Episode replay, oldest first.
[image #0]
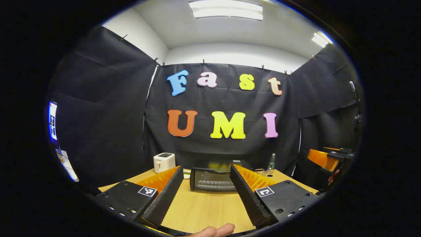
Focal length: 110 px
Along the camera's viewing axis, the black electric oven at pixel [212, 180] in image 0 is 448 millimetres out.
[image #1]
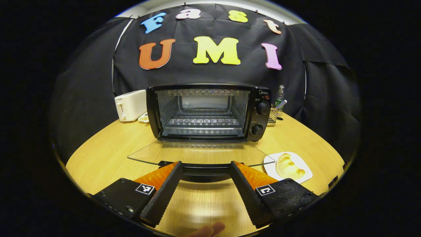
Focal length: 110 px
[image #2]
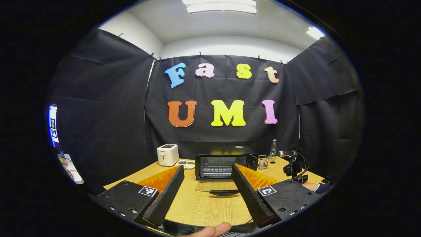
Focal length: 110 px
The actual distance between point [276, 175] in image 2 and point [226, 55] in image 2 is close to 1440 millimetres.
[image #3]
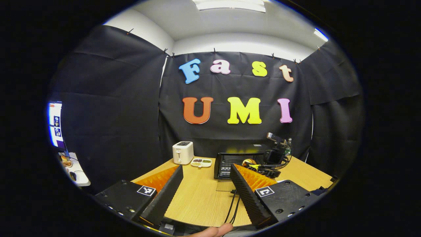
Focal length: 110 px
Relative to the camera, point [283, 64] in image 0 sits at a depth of 1075 millimetres.
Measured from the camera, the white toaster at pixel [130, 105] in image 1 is 394 millimetres away.
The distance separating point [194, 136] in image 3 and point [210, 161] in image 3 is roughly 353 millimetres.
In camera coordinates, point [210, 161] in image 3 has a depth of 698 millimetres.
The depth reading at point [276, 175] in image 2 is 443 millimetres.
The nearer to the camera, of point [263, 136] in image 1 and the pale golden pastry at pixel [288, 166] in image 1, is the pale golden pastry at pixel [288, 166] in image 1.
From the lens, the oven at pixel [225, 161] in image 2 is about 657 millimetres away.
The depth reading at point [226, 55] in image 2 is 1058 millimetres.
